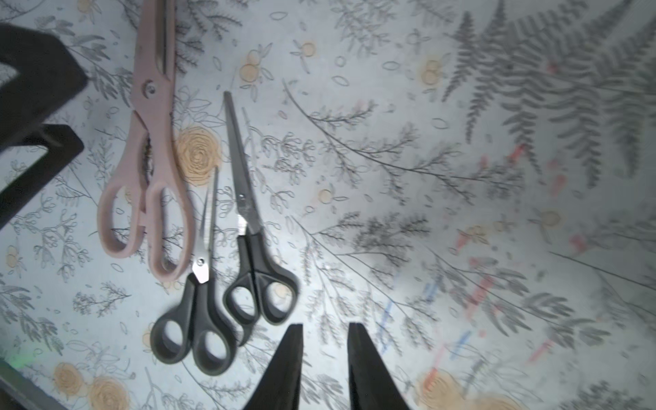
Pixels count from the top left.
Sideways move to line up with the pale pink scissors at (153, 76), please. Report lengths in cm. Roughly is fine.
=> 12 left
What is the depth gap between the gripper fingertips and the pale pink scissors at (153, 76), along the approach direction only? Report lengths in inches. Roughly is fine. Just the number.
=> 4
